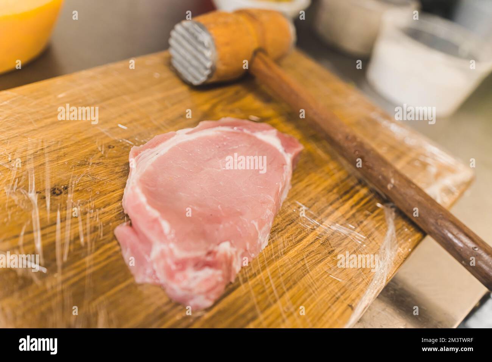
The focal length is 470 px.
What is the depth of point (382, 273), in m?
0.270
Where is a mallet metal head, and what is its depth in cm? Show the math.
Position in the image: (227, 43)
Opposite edges: (171, 58), (293, 26)
Size in the image = √((293 - 171)² + (58 - 26)²) = 126 px
Physical size ≈ 9.1 cm
Distance = focal length × physical size / size in the image = 470 × 9.1 / 126 = 33.9 cm
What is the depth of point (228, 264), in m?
0.241
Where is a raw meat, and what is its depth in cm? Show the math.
Position in the image: (203, 205)
Opposite edges: (144, 281), (265, 124)
Size in the image = √((265 - 144)² + (281 - 124)²) = 198 px
Physical size ≈ 10.9 cm
Distance = focal length × physical size / size in the image = 470 × 10.9 / 198 = 25.9 cm
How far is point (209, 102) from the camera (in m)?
0.344
